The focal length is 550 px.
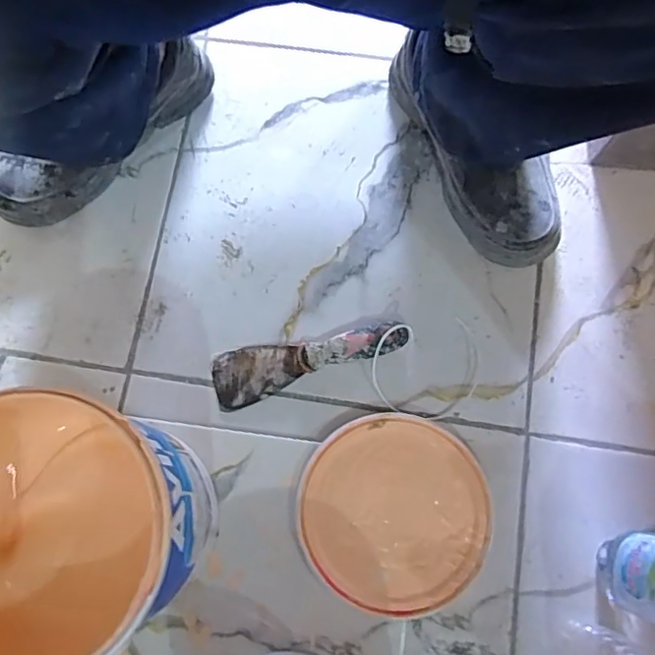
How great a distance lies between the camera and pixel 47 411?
39.7cm

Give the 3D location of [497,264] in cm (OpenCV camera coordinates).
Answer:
(17.8, -6.6, 59.2)

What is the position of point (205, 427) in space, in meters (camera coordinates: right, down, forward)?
(-0.121, 0.098, 0.532)

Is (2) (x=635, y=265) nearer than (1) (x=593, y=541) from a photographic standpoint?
No

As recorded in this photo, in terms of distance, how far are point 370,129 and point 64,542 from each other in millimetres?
515

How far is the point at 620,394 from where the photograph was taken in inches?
21.78

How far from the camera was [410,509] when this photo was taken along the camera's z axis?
0.508 metres

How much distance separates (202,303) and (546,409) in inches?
14.25

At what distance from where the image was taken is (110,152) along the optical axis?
524mm

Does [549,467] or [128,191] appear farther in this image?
[128,191]

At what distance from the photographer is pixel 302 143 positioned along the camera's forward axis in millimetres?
625

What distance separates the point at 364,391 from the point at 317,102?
13.14 inches

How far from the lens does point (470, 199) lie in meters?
0.558

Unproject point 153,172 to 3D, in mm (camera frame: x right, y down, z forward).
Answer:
(-194, -172, 618)

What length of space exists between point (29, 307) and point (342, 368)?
0.336 m

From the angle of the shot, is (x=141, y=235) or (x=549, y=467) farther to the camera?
(x=141, y=235)

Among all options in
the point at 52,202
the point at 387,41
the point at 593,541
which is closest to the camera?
the point at 593,541

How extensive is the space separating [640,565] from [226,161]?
21.54 inches

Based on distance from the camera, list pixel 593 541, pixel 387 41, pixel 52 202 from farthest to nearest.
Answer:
pixel 387 41
pixel 52 202
pixel 593 541

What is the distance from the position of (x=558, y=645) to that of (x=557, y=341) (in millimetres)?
282

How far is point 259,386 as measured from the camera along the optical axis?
54.6cm

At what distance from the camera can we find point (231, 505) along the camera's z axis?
51.0cm

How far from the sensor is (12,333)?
566mm
